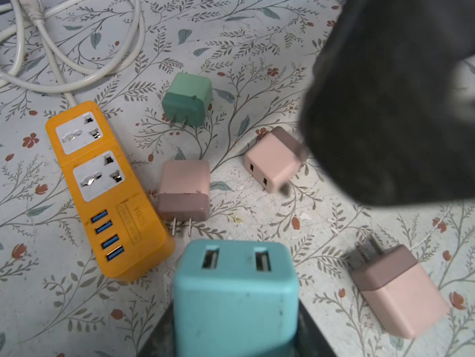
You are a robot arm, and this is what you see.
The image puts the teal plug at a depth of 0.069 m.
The actual length of the orange power strip is close to 0.161 m.
The orange power strip has a depth from the camera of 0.187 m.
